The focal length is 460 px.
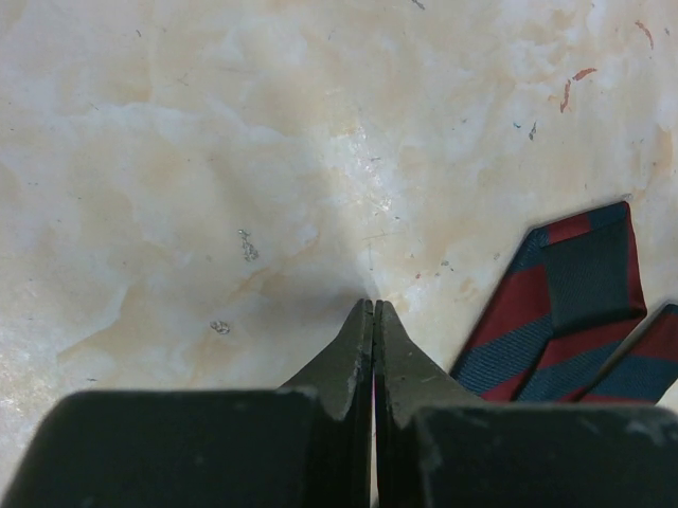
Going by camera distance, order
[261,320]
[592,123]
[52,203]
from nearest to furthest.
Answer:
1. [52,203]
2. [261,320]
3. [592,123]

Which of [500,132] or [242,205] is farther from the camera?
[500,132]

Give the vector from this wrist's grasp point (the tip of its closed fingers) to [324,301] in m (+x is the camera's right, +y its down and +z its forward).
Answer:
(-0.016, -0.004, 0.000)

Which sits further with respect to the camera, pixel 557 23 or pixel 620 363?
pixel 620 363

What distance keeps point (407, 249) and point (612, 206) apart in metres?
0.094

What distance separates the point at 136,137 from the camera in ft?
0.407

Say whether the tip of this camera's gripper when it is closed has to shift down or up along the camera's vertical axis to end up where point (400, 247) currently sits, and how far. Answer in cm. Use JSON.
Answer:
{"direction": "up", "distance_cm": 2.2}

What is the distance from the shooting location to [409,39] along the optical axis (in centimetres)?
14.1

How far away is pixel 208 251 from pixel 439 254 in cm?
7.7

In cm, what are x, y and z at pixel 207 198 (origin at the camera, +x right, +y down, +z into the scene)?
(-3.7, -1.6, 13.2)

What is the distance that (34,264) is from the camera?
12.3 centimetres

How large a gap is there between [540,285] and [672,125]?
93 mm

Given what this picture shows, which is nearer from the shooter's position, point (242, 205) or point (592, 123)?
point (242, 205)

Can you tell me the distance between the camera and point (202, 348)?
5.51 inches

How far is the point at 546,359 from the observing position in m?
0.177

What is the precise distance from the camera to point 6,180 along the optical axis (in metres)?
0.117

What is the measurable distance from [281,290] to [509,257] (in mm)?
86

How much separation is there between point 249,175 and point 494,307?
0.100 metres

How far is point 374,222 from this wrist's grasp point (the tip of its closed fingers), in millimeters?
30

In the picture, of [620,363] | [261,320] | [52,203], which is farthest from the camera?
[620,363]

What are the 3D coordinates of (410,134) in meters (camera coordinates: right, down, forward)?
(0.023, -0.039, 0.147)

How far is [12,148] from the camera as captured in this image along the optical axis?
116 millimetres

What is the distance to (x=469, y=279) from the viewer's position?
0.541 ft

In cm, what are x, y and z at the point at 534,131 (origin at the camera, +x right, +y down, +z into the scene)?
(7.1, -4.5, 16.2)

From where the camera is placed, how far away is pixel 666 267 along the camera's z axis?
0.198 meters

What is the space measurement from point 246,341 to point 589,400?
5.84 inches

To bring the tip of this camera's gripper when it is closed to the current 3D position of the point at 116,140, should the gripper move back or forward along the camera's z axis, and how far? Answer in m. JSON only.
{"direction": "back", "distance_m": 0.026}
